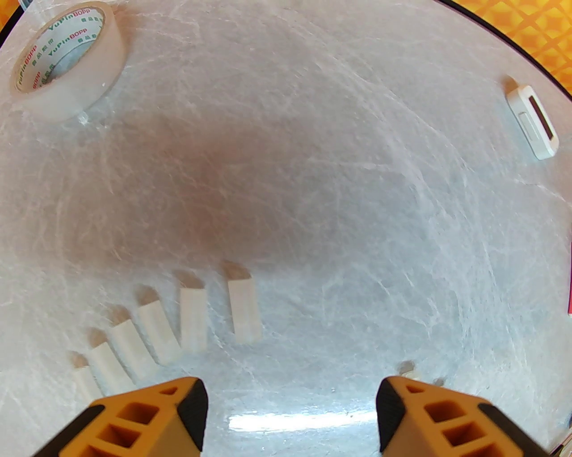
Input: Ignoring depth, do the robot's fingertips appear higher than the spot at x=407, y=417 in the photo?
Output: Yes.
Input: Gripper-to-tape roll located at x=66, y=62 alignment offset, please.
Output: 7 inches to the left and 6 inches up, then it's aligned.
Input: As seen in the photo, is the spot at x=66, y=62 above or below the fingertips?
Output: The spot at x=66, y=62 appears above the fingertips in the photo.
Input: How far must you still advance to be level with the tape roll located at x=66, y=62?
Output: Around 6 inches forward.
